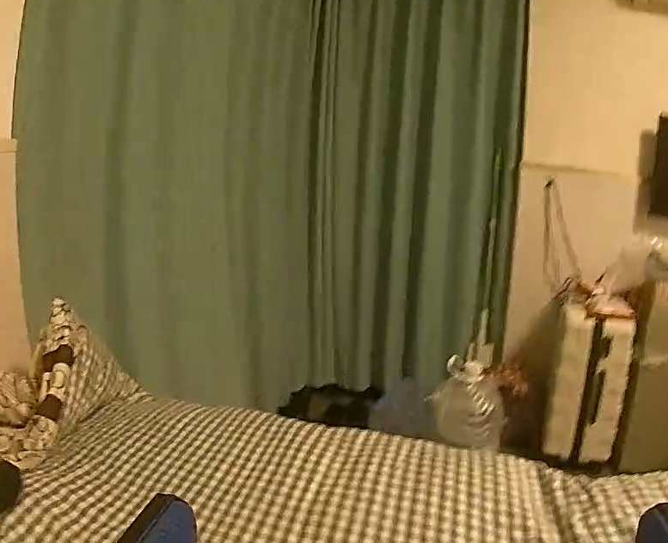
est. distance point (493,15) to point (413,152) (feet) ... 2.4
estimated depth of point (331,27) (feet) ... 7.6
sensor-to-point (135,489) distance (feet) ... 2.2
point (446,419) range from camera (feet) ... 5.6
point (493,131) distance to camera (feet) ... 7.2
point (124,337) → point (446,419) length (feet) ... 3.5
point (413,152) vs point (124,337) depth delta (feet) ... 3.3
